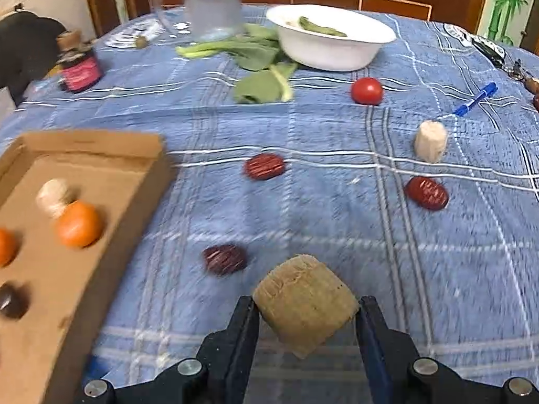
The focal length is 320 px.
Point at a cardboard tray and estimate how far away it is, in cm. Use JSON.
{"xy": [46, 266], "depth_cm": 18.0}
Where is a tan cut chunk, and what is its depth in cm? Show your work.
Position in the image: (304, 305)
Edge pixels: (274, 267), (332, 336)
Span in the image = √((332 - 274)² + (336 - 267)²) = 90 px
Real span ≈ 3.1 cm
Distance = focal length · real span / span in the image = 320 · 3.1 / 90 = 11.0 cm
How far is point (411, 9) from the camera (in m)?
0.739
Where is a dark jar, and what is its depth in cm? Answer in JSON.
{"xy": [78, 69], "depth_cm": 31.7}
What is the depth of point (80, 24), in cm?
100.1
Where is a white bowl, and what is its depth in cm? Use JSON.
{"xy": [335, 45], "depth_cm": 29.8}
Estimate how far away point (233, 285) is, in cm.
18.4
